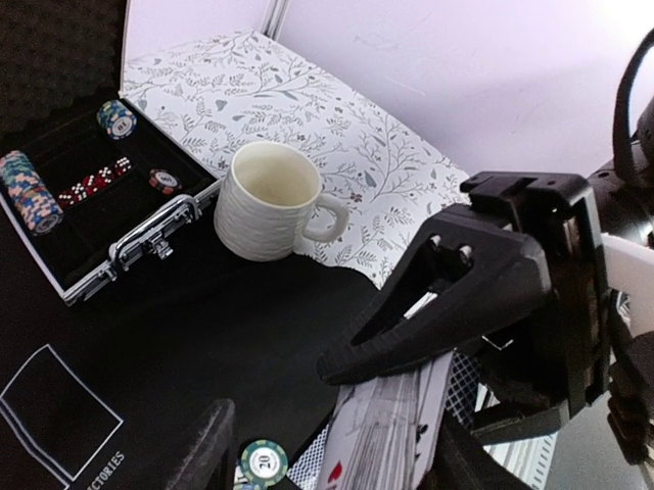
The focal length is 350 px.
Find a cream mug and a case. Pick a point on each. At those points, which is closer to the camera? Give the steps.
Cream mug: at (282, 208), depth: about 29.7 cm
Case: at (62, 45), depth: about 25.4 cm
Depths: 25.4 < 29.7
Closer to the camera: case
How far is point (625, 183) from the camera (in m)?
0.11
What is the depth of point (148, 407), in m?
0.24
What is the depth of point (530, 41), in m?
0.47
